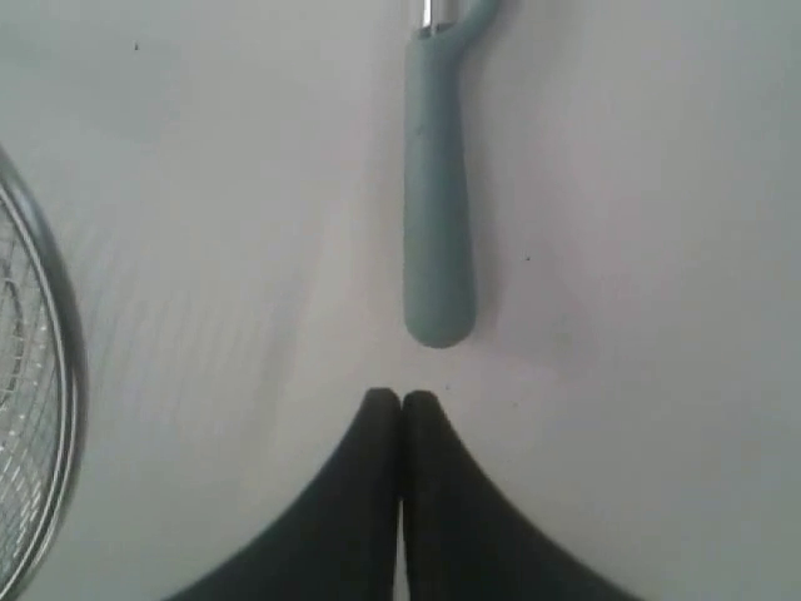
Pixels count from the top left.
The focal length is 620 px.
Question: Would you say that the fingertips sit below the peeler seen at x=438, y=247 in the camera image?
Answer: yes

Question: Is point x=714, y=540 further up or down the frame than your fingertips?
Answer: down

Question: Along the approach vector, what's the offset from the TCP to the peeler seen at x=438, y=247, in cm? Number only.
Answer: 8.9

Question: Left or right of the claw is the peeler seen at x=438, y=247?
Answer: right

